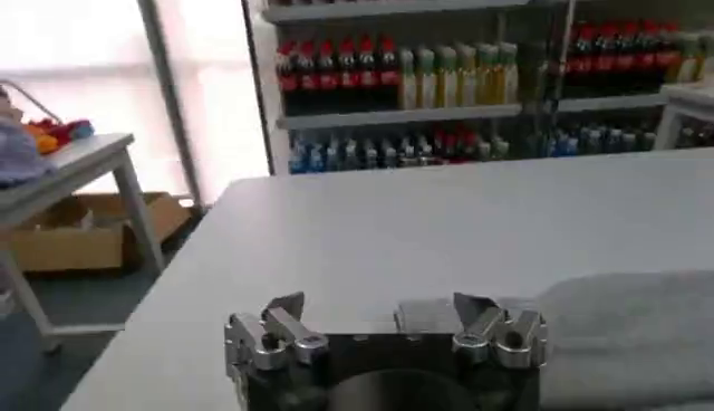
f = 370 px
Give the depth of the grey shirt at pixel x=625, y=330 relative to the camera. 27.7 cm.
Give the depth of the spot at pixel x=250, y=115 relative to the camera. 196.1 cm.
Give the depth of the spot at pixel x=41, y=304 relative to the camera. 160.3 cm.
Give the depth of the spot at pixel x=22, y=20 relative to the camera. 177.9 cm.
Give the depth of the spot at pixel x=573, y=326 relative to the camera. 28.3 cm.
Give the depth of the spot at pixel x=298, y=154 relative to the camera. 144.7 cm.
